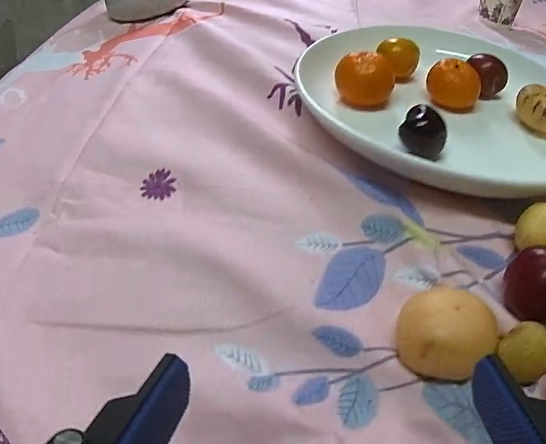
How far back from pixel (x=351, y=270) is pixel (x=412, y=120) along the optical axis?
About 4.5cm.
What's the range from the camera to pixel (x=392, y=399)?
About 15.7cm.
From where this photo was taken, how far away is pixel (x=266, y=197)?
About 25.4cm.
Ranking pixel (x=384, y=319) and pixel (x=165, y=157) by distance from the camera, which comes out farther?
Pixel (x=165, y=157).
Quick one: depth of pixel (x=401, y=310)?
About 17.2cm.
So how far is pixel (x=384, y=319) from pixel (x=401, y=310)?
About 1.7cm.
